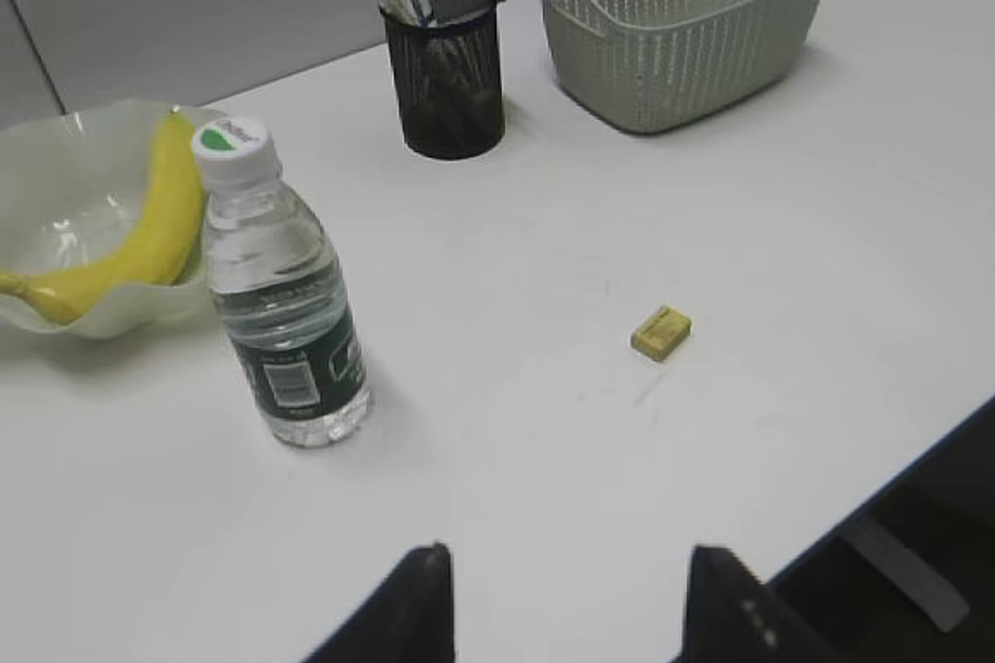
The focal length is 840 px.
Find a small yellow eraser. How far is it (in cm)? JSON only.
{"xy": [663, 329], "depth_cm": 48.8}
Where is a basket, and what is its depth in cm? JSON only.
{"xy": [667, 59], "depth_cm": 58.3}
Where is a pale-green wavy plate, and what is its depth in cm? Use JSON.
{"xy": [60, 163], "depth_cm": 56.3}
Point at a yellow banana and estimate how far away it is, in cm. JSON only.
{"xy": [132, 235], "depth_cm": 51.2}
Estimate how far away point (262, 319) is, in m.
0.376
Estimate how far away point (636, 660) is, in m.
0.370
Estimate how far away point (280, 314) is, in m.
0.376
